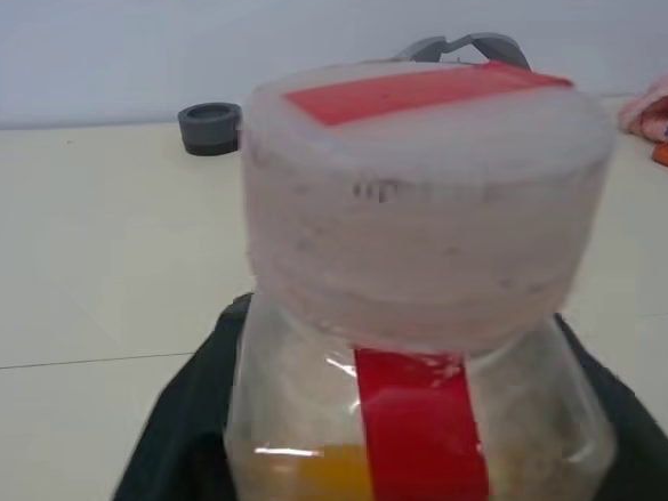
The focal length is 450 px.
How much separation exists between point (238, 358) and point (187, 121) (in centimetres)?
43.5

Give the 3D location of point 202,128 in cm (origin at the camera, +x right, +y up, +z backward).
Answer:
(-13.0, 12.1, -45.3)

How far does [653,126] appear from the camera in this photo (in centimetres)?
44.6

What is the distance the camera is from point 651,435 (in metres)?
0.07

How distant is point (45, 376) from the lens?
0.776 ft

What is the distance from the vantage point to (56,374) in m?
0.24

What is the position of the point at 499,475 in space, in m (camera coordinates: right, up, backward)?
(0.025, -0.034, -0.066)

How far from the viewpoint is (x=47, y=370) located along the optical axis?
0.785 feet

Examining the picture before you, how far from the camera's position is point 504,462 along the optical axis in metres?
0.07

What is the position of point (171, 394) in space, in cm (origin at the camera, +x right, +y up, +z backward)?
(-2.5, -2.2, -6.9)

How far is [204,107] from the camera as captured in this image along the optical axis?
495 mm

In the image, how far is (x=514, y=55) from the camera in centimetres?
44.4

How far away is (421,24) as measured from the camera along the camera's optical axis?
1.695ft

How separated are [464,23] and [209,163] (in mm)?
328
